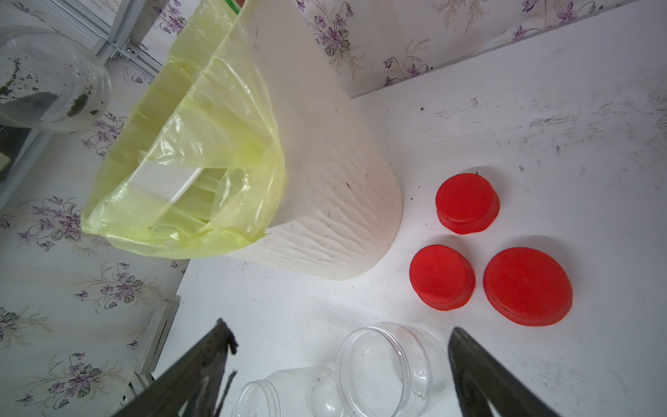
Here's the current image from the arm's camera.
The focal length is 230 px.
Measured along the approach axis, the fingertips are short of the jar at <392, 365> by 5 cm.
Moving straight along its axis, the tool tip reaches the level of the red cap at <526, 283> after 11 cm.
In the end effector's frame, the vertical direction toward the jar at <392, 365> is down.
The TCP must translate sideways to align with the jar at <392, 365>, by 4 cm to the right.
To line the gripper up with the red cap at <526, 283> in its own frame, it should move 18 cm to the right and 7 cm down.
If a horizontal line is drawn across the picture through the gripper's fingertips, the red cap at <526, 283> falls above it.
